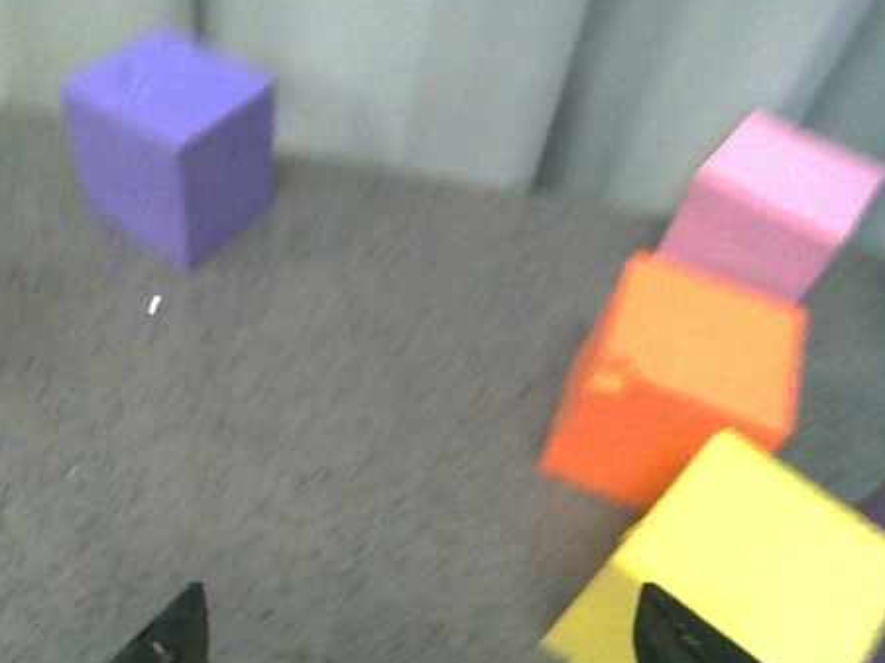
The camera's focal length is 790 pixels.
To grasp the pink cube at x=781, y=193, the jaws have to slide right.
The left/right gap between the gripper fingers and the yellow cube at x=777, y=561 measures 10.7 cm to the right.
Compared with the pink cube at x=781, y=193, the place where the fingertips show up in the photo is lower.
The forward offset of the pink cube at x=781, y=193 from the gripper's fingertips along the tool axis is 24.6 cm.
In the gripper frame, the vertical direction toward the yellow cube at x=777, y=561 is down.
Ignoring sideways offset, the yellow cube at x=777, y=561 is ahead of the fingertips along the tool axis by 8.6 cm.
